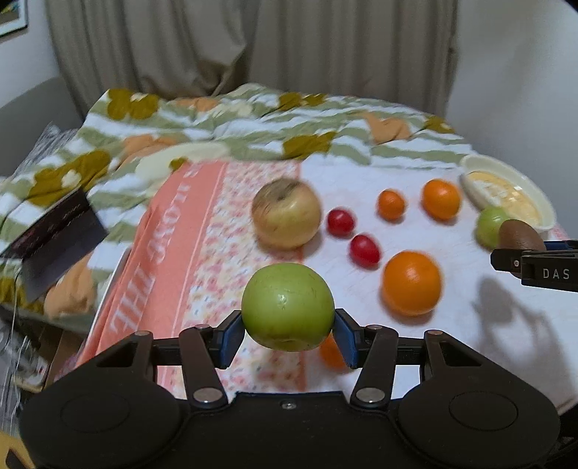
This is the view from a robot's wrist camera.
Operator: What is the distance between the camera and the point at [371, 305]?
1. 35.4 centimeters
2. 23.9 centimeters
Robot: 2.
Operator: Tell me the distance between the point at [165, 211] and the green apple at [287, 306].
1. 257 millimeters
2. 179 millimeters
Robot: 1.
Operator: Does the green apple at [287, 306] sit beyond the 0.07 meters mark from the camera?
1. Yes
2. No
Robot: 1.
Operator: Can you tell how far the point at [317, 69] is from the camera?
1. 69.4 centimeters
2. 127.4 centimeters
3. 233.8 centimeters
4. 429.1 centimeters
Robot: 2.
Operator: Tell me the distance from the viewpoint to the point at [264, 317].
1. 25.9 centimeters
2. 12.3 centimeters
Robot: 2.
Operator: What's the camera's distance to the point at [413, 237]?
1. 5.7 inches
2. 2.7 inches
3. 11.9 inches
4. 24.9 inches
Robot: 3.
